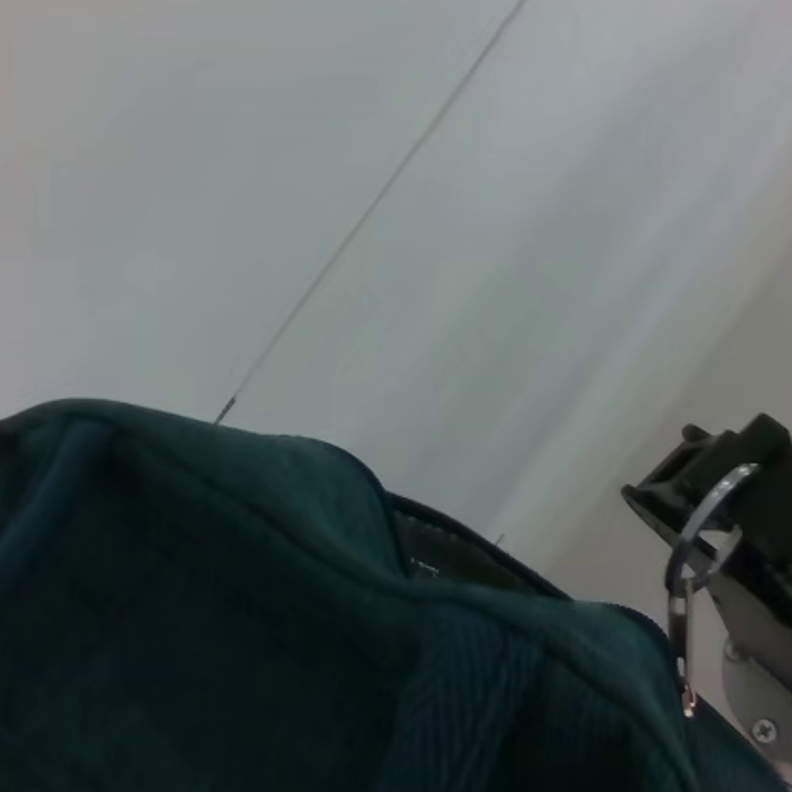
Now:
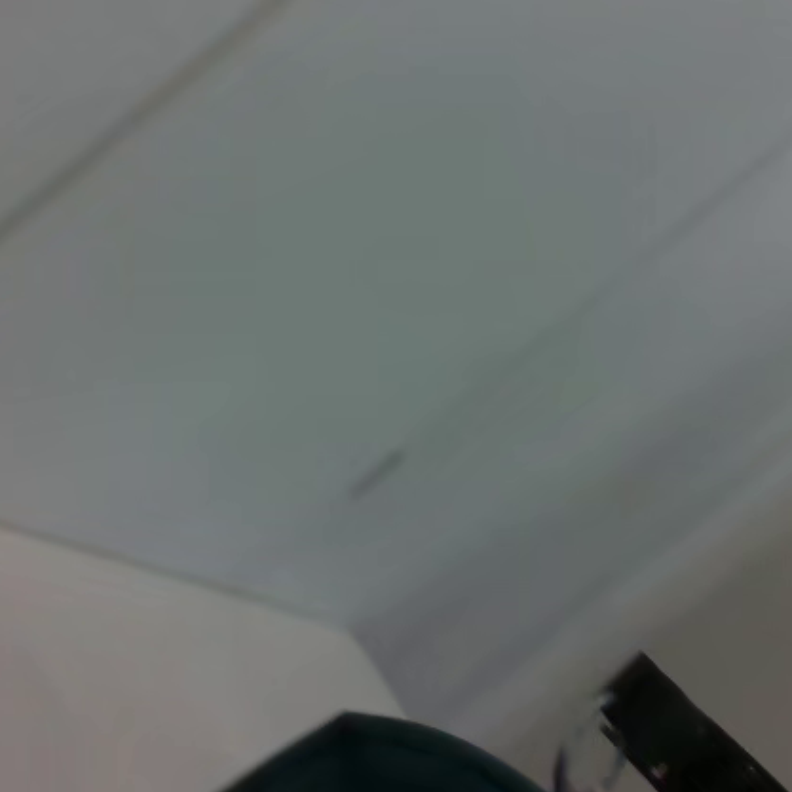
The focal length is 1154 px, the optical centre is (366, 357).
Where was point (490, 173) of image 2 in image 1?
[232, 81]
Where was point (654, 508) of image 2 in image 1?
[515, 415]
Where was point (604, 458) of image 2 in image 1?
[448, 370]
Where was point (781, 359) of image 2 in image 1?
[589, 241]
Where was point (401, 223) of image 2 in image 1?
[156, 145]
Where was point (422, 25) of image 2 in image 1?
out of view
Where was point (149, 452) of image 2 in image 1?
out of view
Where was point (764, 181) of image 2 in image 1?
[511, 57]
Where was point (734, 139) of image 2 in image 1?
[466, 17]
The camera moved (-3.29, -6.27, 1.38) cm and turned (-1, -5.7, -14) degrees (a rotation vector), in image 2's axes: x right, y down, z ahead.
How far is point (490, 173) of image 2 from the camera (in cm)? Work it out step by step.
Match in image 1: (232, 81)
Lens distortion: small
Corrected for the turn = (232, 81) rotated by (1, 5.7, 14) degrees = (419, 51)
Shift in y = 51 - 173 = -122 px
Pixels from centre = 51 - 357 = -306 px
Depth = (focal length * move down - pixels from centre * move ahead) / shift = (1154 * (-6.27) - (-306) * 1.38) / (-122) = (-7235.58 - (-422.28)) / (-122) = -6813.3 / (-122) = 55.8 cm
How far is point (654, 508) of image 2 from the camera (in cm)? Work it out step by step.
Match in image 1: (515, 415)
Lens distortion: small
Corrected for the turn = (515, 415) rotated by (1, 5.7, 14) degrees = (616, 445)
Shift in y = 445 - 508 = -63 px
Pixels from centre = 445 - 357 = 88 px
Depth = (focal length * move down - pixels from centre * move ahead) / shift = (1154 * (-6.27) - 88 * 1.38) / (-63) = (-7235.58 - 121.44) / (-63) = -7357.02 / (-63) = 116.8 cm
